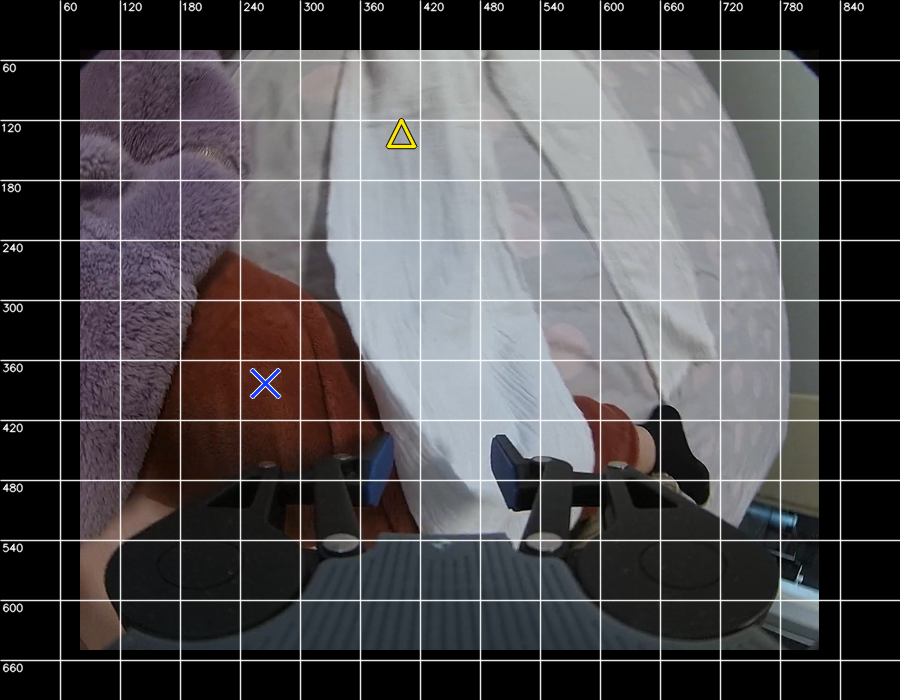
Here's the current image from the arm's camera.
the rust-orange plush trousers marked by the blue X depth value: 17 cm
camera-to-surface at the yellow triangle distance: 30 cm
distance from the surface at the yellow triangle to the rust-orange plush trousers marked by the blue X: 28 cm
